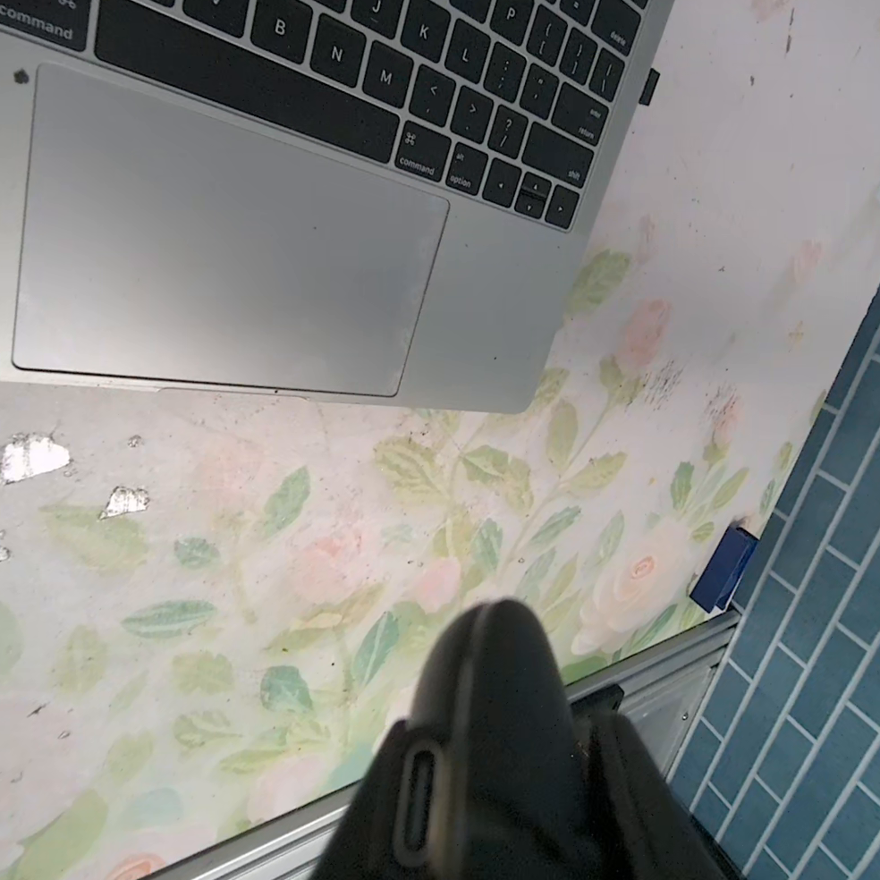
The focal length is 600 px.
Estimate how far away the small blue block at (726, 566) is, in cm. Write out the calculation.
Real size ≈ 8.7 cm
Edge pixels: (703, 609), (748, 530)
Size in pixels = √((748 - 703)² + (609 - 530)²) = 91 px
Depth = focal length × real size / size in pixels = 600 × 8.7 / 91 = 57.4 cm
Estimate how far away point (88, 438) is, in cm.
21.6
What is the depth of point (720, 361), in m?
0.448
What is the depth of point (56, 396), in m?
0.205
